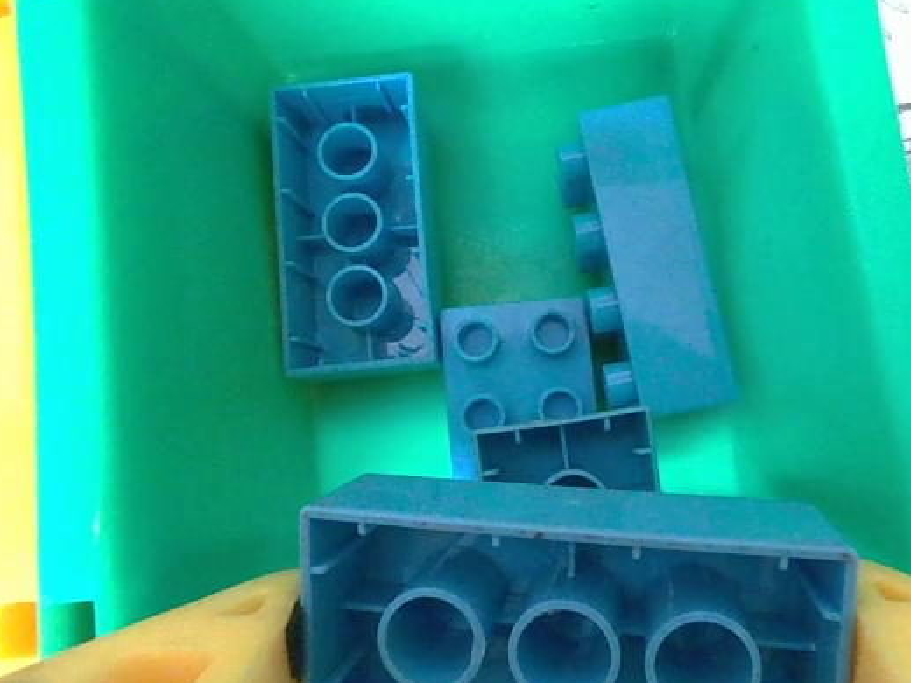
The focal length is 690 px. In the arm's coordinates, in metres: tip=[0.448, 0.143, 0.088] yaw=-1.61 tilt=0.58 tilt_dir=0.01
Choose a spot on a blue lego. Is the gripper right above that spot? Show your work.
Blue lego: pixel (503, 624)
Where the gripper would land: (562, 603)
Offset right in the picture ≈ -0.007 m
Offset up in the picture ≈ 0.000 m
Picture right, in the arm's axes = (cos(yaw), sin(yaw)) = (cos(-1.61), sin(-1.61)) = (-0.039, -0.999)
Picture up, in the arm's axes = (-sin(yaw), cos(yaw)) = (0.999, -0.039)
Move = offset right × picture right + offset up × picture up = -0.007 × (-0.039, -0.999) + 0.000 × (0.999, -0.039) = (0.000, 0.007) m
New position = tip + move = (0.448, 0.143) + (0.000, 0.007) = (0.448, 0.150) m
Length of the move = √(0.000² + 0.007²) = 0.007 m
Lined up (within 0.02 m)? 0.007 < 0.02, so yes
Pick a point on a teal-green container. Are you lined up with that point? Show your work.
Teal-green container: pixel (184, 456)
Where the gripper would land: (562, 603)
Offset right in the picture ≈ -0.066 m
Offset up in the picture ≈ 0.020 m
Picture right, in the arm's axes = (cos(yaw), sin(yaw)) = (cos(-1.61), sin(-1.61)) = (-0.039, -0.999)
Picture up, in the arm's axes = (-sin(yaw), cos(yaw)) = (0.999, -0.039)
Move = offset right × picture right + offset up × picture up = -0.066 × (-0.039, -0.999) + 0.020 × (0.999, -0.039) = (0.023, 0.065) m
New position = tip + move = (0.448, 0.143) + (0.023, 0.065) = (0.471, 0.208) m
Length of the move = √(0.023² + 0.065²) = 0.069 m
Lined up (within 0.02 m)? 0.069 ≥ 0.02, so no
